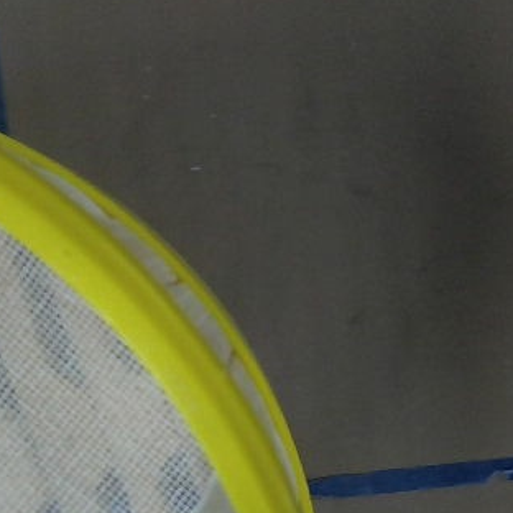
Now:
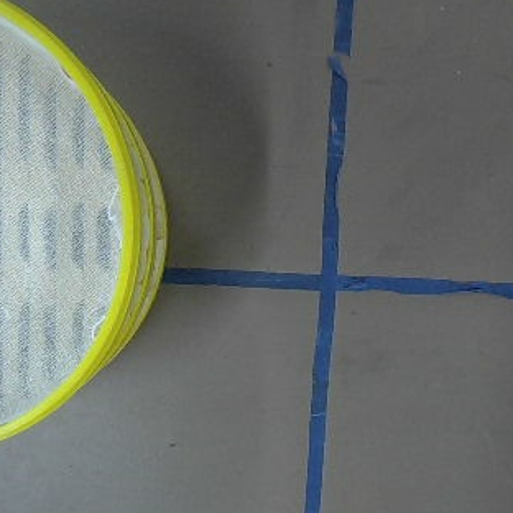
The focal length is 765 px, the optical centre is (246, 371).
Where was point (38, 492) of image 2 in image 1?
out of view
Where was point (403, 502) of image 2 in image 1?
out of view
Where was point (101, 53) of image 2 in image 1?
out of view
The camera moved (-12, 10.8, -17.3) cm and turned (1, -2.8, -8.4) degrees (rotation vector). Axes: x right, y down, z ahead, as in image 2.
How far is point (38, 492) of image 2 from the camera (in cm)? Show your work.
In image 1: out of view, so can't triangulate
Depth by eye ≈ 50.3 cm
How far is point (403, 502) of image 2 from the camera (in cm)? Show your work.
In image 1: out of view, so can't triangulate
Depth by eye ≈ 50.1 cm
